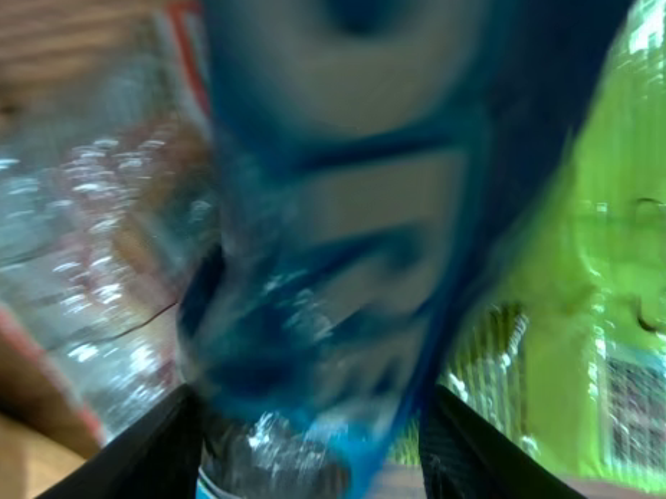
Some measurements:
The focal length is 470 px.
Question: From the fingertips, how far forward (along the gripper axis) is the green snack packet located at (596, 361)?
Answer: 8 mm.

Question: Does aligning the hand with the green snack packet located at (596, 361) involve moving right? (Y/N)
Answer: Y

